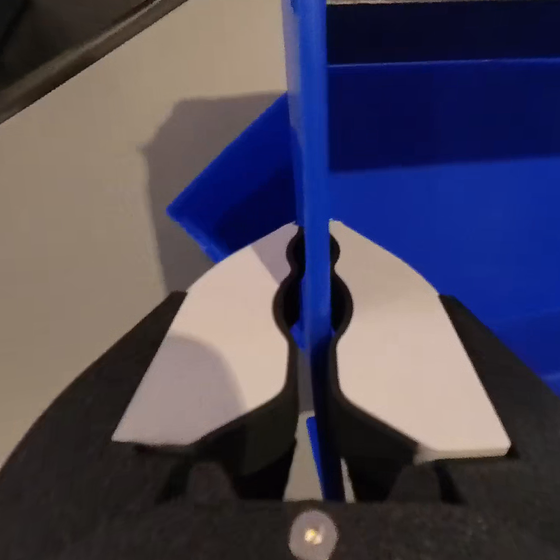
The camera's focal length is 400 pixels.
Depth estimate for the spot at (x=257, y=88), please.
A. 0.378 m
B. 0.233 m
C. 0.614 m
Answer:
A.
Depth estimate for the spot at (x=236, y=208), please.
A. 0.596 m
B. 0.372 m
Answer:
B.
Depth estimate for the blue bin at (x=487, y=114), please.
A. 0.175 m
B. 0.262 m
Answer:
A.
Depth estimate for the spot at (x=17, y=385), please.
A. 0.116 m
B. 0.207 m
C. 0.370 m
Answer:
C.
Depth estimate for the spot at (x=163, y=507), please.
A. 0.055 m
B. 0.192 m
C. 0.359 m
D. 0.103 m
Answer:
A.
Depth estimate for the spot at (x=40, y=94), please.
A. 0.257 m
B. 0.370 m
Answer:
B.
